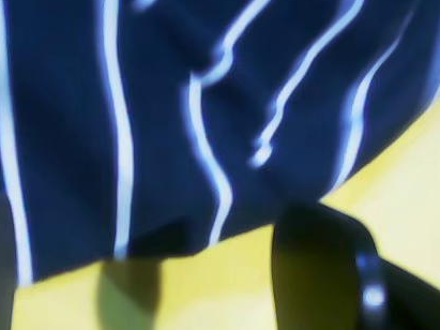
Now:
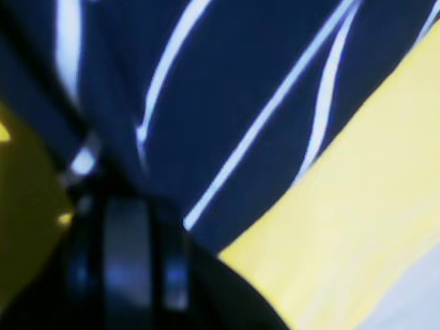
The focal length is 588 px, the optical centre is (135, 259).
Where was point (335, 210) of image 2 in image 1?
out of view
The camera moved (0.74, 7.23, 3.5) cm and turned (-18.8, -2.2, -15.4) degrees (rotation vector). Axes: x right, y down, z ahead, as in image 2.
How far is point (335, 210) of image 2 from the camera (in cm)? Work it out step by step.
Match in image 1: out of view, so can't triangulate
Depth: about 25.3 cm
